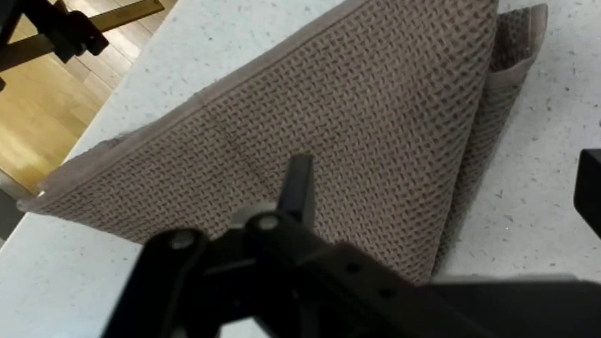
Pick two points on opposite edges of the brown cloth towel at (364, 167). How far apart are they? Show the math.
Real size ≈ 13.5 cm
Endpoints: (275, 47), (434, 263)
Size in the image = sqrt((434 - 275)^2 + (263 - 47)^2) = 268 px
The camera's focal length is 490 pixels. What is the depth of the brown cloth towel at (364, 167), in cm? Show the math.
Distance from the camera = focal length * real size / size in the image = 490 * 13.5 / 268 = 24.7 cm
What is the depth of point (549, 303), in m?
0.09
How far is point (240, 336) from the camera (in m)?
0.36
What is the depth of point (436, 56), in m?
0.20
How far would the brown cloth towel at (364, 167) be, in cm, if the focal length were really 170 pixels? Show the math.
Distance from the camera = focal length * real size / size in the image = 170 * 13.5 / 268 = 8.6 cm
